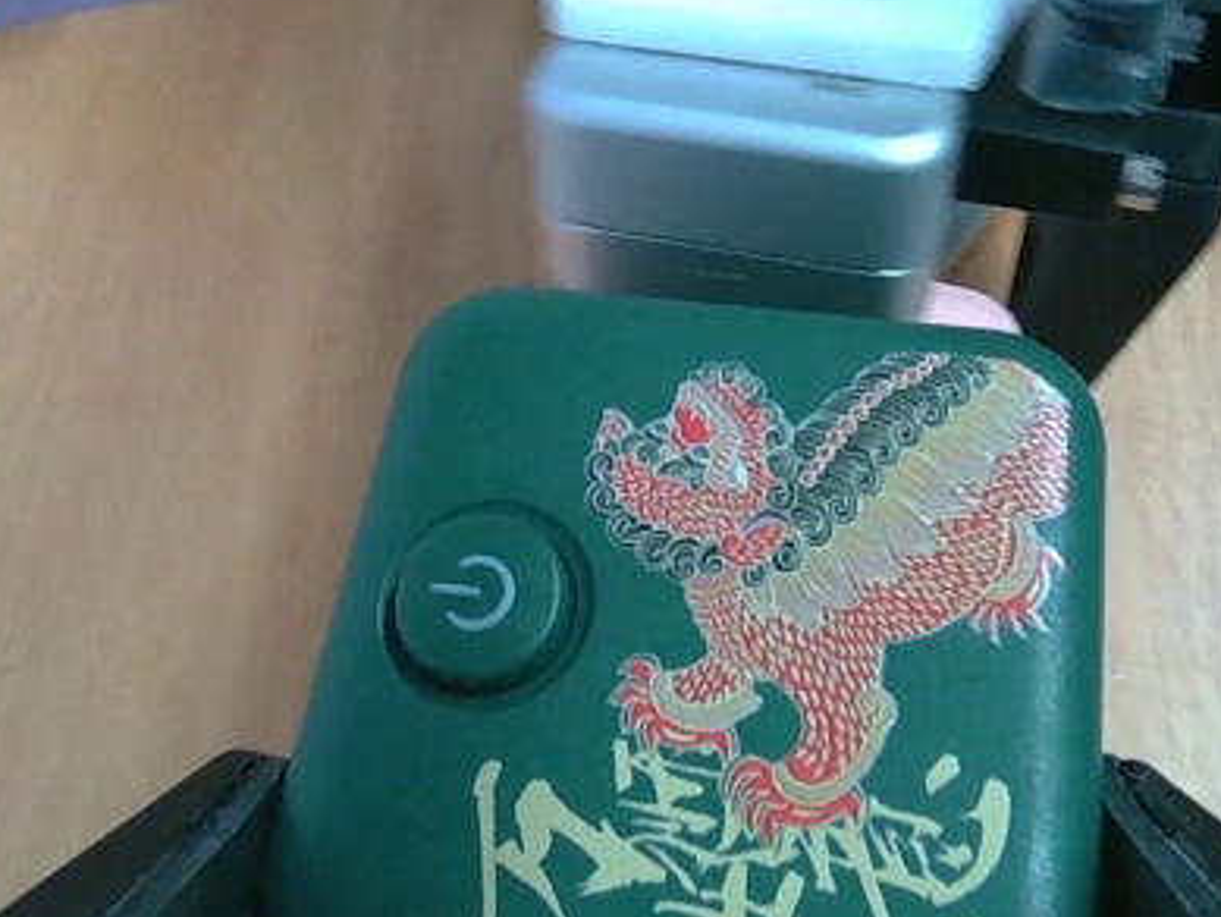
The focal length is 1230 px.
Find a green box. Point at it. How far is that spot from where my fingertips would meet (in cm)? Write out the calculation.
Where the fingertips would meet: pixel (682, 828), depth ≈ 9.5 cm
Green box: pixel (707, 786), depth ≈ 7.9 cm
Ahead = object depth − fingertip depth = 7.9 − 9.5 = -1.6 cm
Right of the fingertips ≈ 0.2 cm
Down from the fingertips ≈ -0.8 cm
Straight-line distance = √(ahead² + right² + down²) = √((-1.6)² + 0.2² + (-0.8)²) = 1.8 cm
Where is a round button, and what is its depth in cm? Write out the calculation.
Location: (484, 582)
Edge pixels: (483, 510), (483, 692)
Apparent size = 692 − 510 = 182 px
Physical size ≈ 1.2 cm
Distance = focal length × physical size ÷ apparent size = 1230 × 1.2 ÷ 182 = 8.1 cm
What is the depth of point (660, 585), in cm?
8.5
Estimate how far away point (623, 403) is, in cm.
9.1
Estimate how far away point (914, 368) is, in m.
0.090
